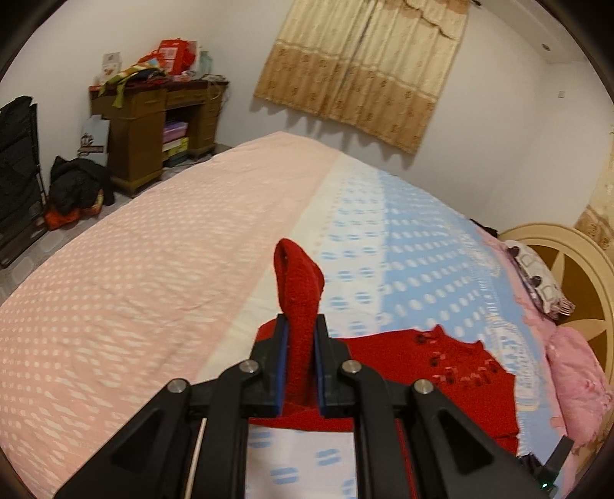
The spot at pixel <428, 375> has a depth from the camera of 32 cm.
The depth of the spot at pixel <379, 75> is 136 cm.
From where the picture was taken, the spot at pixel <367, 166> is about 114 cm away.
